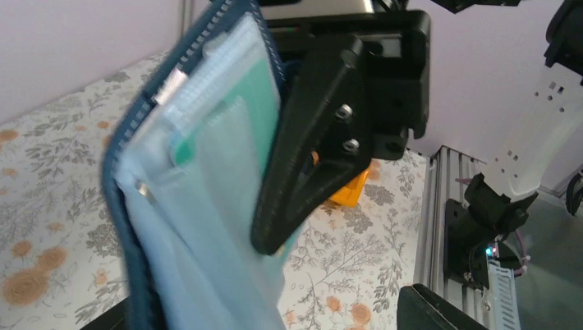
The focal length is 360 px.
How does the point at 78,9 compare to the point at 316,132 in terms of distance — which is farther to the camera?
the point at 78,9

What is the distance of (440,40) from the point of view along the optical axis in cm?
76.9

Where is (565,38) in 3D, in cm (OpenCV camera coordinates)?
(29.3, -13.6, 39.2)

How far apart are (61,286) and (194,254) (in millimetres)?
407

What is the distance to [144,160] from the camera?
80mm

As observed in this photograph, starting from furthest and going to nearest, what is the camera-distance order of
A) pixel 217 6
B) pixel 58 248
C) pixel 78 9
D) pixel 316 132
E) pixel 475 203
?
1. pixel 78 9
2. pixel 475 203
3. pixel 58 248
4. pixel 316 132
5. pixel 217 6

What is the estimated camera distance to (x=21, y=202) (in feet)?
1.535

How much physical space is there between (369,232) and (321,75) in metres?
0.500

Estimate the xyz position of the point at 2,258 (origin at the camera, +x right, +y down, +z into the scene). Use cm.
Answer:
(-34.4, 11.2, 40.4)

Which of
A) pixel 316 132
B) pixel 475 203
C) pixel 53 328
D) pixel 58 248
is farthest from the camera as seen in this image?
pixel 475 203

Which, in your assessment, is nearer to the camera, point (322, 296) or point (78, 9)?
point (322, 296)

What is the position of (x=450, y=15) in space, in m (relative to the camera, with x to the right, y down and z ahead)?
(0.322, -0.304, 0.738)

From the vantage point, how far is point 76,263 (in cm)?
42.3

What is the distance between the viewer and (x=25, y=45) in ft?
1.818

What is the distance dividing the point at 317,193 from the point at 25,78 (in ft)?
2.102

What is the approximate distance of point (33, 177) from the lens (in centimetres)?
50.2

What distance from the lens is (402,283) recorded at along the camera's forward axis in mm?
534

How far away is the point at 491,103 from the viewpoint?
80.2cm

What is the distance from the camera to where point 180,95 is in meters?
0.091

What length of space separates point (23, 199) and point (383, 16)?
0.531 meters

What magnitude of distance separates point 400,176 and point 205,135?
0.694 metres

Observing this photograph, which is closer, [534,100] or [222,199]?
[222,199]

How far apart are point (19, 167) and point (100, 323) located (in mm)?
577
